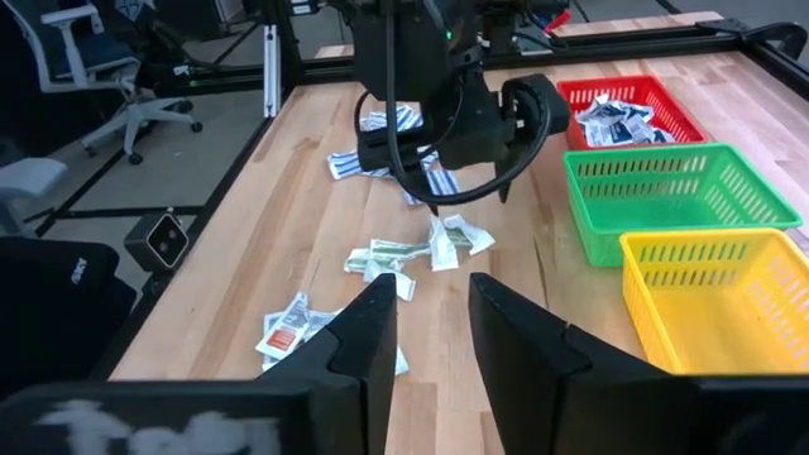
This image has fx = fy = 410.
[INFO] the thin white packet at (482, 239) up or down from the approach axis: down
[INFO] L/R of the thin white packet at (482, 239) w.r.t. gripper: right
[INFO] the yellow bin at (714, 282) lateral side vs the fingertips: right
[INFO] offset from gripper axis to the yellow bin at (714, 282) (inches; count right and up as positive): [9, -4]
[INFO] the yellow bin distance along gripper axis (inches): 8
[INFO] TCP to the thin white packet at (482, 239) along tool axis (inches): 11
